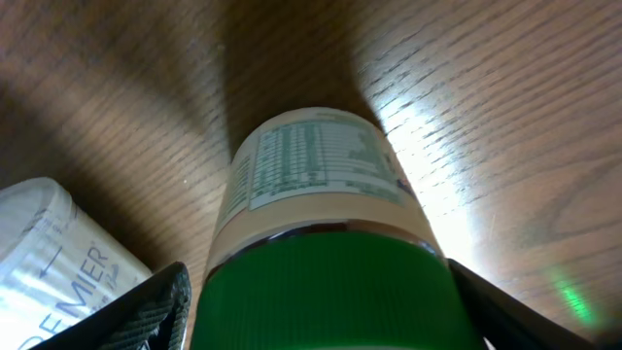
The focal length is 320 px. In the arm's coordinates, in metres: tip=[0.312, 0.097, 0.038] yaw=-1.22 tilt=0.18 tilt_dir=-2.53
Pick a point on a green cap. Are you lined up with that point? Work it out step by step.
Green cap: pixel (331, 290)
Spot straight below the gripper: (303, 186)
Error right in the picture ≈ 0.003 m
Error up in the picture ≈ 0.033 m (as if seen from straight overhead; perspective puts the point's pixel below the landing spot)
Picture right, in the arm's axes = (cos(yaw), sin(yaw)) = (cos(-1.22), sin(-1.22)) = (0.344, -0.939)
Picture up, in the arm's axes = (-sin(yaw), cos(yaw)) = (0.939, 0.344)
Move = error right × picture right + error up × picture up = 0.003 × (0.344, -0.939) + 0.033 × (0.939, 0.344) = (0.032, 0.009) m
Goal = tip + move = (0.312, 0.097) + (0.032, 0.009) = (0.344, 0.106) m
Length of the move = √(0.032² + 0.009²) = 0.033 m
Lined up (within 0.02 m)? 0.033 ≥ 0.02, so no
